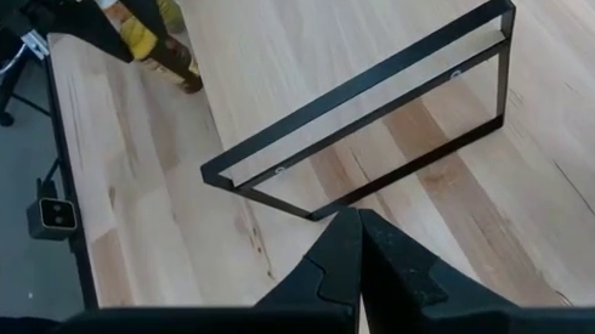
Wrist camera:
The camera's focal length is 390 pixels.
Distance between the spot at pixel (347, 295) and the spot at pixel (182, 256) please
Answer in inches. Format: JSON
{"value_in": 16.9}
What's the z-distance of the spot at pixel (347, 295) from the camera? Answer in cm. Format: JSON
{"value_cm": 6.1}
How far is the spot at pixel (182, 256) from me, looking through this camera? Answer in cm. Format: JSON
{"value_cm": 45.9}
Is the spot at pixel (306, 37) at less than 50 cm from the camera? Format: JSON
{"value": true}
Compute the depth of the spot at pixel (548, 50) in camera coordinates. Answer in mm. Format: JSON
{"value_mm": 346}
